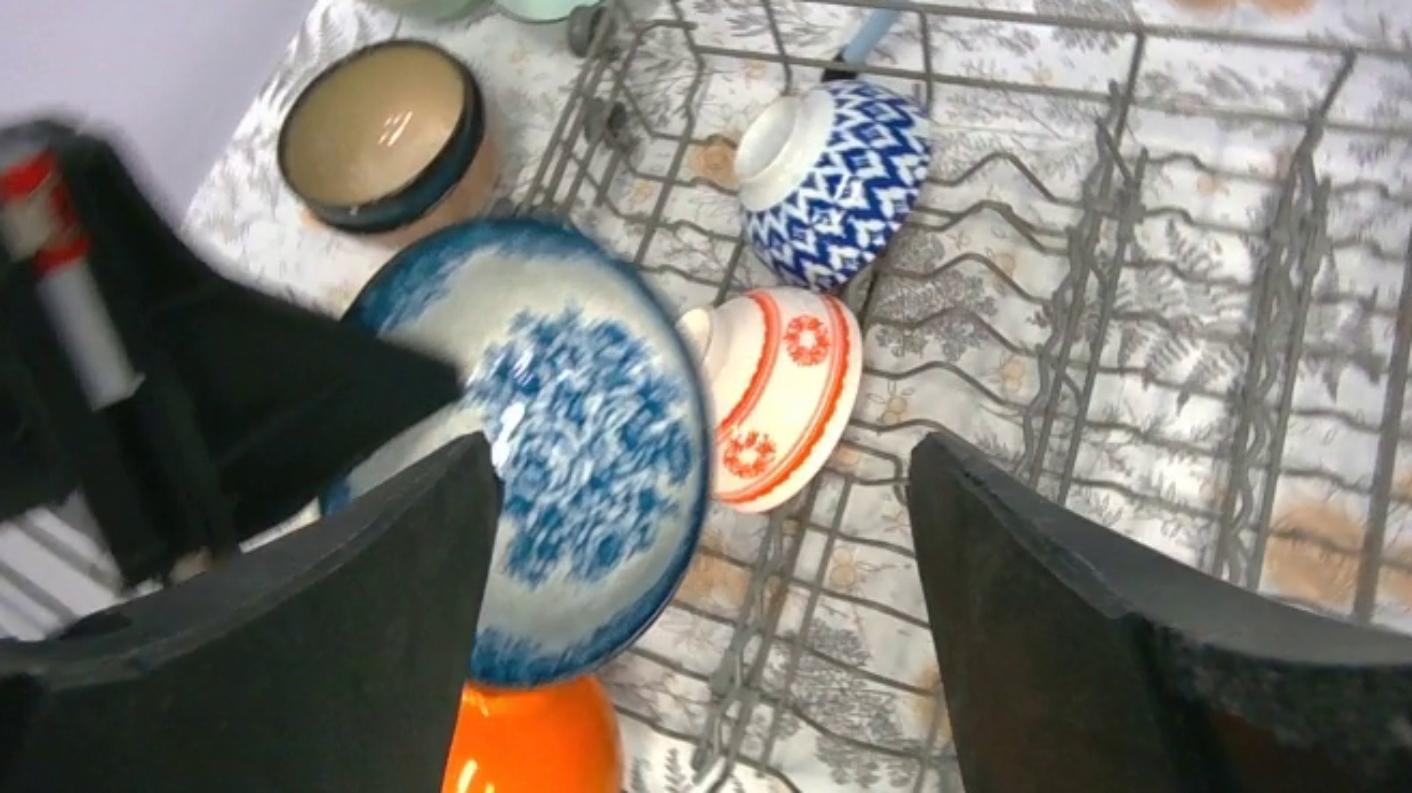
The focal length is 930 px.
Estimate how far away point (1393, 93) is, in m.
0.47
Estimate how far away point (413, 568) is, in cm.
10.4
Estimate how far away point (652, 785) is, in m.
0.45
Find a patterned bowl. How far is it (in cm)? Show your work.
Location: (510, 297)
Endpoints: (378, 274), (666, 604)
Size in pixels = sqrt((666 - 378)^2 + (604 - 274)^2) = 438 px
Physical size ≈ 11.7 cm
Depth = focal length * physical size / size in pixels = 930 * 11.7 / 438 = 24.8 cm
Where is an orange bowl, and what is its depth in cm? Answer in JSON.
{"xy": [534, 748], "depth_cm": 37.6}
